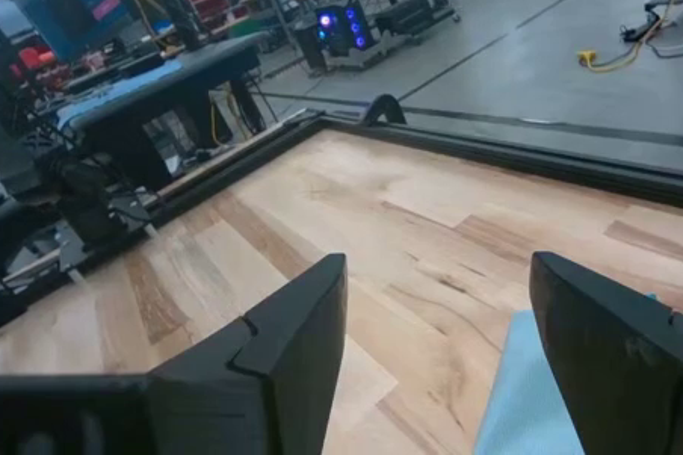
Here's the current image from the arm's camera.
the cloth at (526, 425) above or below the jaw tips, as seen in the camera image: below
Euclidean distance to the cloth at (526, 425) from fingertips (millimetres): 177
